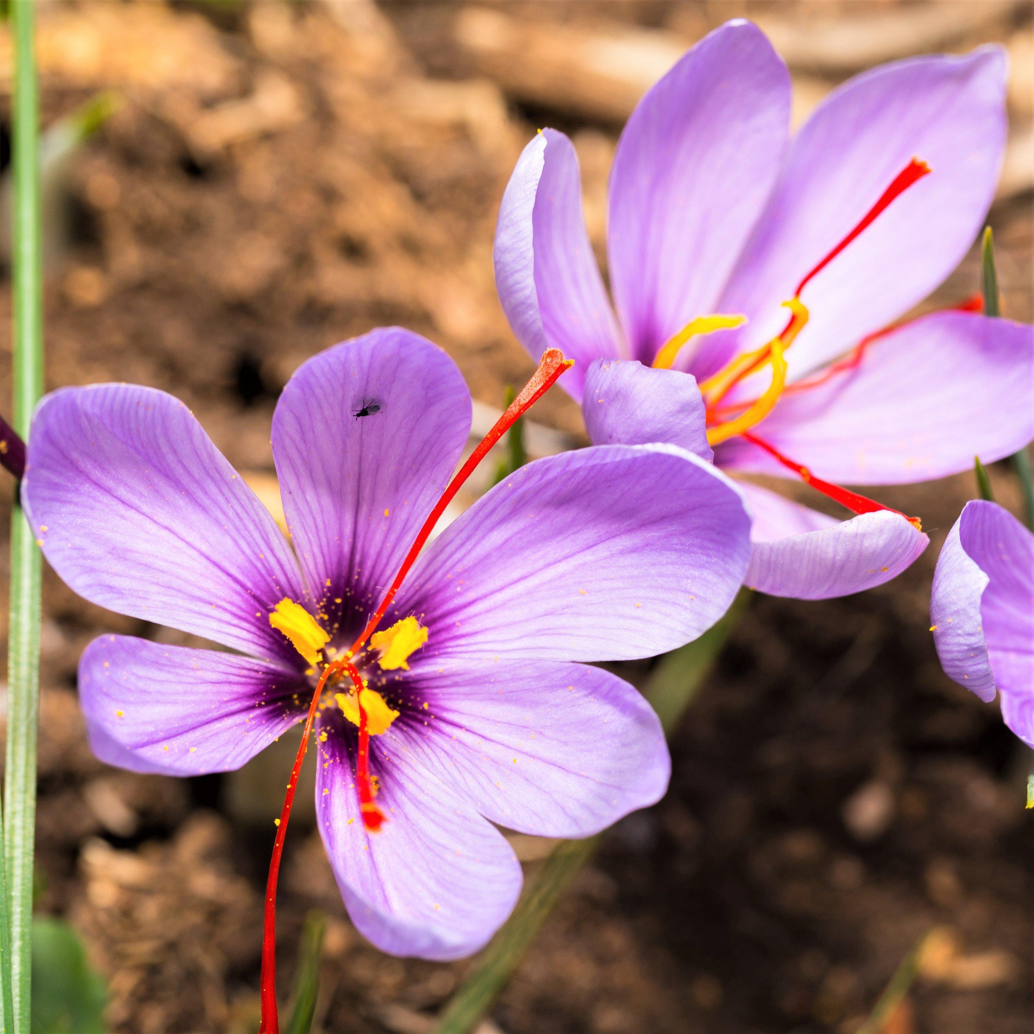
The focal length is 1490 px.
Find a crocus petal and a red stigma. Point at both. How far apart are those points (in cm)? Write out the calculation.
Crocus petal: pixel (585, 559), depth ≈ 14.9 cm
Red stigma: pixel (832, 489), depth ≈ 16.3 cm
Difference in the image plane ≈ 2.9 cm
Depth difference = 16.3 − 14.9 = 1.4 cm
Distance = √(difference in the image plane² + depth difference²) = √(2.9² + 1.4²) = 3.2 cm
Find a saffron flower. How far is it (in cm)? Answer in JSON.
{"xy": [431, 629], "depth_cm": 15.9}
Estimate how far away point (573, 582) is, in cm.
15.0
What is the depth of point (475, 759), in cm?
15.2
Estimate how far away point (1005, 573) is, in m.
0.154
